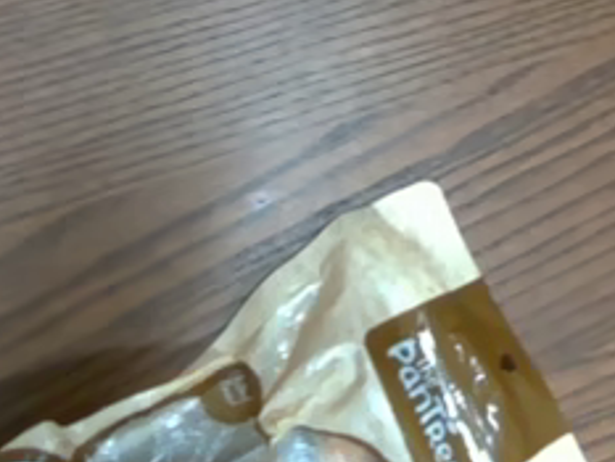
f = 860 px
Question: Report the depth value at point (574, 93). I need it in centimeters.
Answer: Around 34.1 centimeters.

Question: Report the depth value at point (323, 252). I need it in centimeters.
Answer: Around 31.9 centimeters.

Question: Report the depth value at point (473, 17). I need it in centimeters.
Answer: Around 33.6 centimeters.

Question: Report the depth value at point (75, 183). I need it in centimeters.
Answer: Around 32.1 centimeters.

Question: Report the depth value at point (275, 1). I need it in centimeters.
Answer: Around 32.8 centimeters.

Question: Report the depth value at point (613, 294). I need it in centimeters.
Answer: Around 34.3 centimeters.

